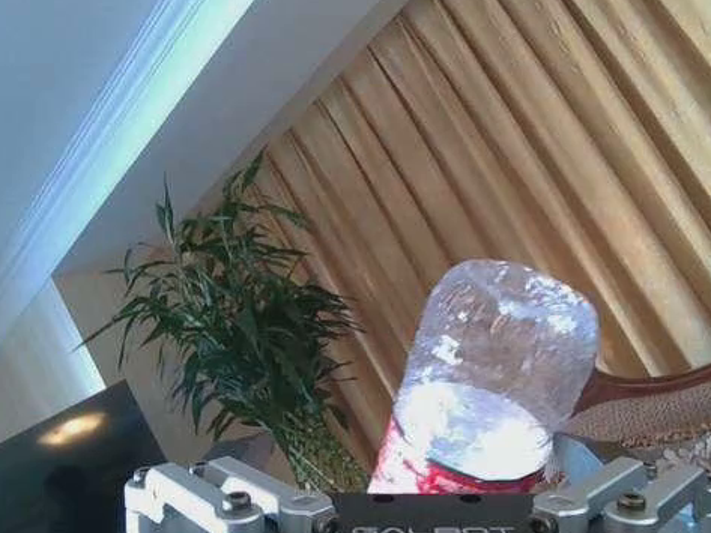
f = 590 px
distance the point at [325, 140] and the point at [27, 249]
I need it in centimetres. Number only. 142.9
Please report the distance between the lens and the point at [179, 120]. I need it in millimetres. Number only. 2199
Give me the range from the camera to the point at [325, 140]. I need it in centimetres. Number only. 272.4
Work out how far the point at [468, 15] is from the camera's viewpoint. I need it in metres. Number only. 2.269
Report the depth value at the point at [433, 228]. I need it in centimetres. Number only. 247.2
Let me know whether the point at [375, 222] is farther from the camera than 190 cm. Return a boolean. True
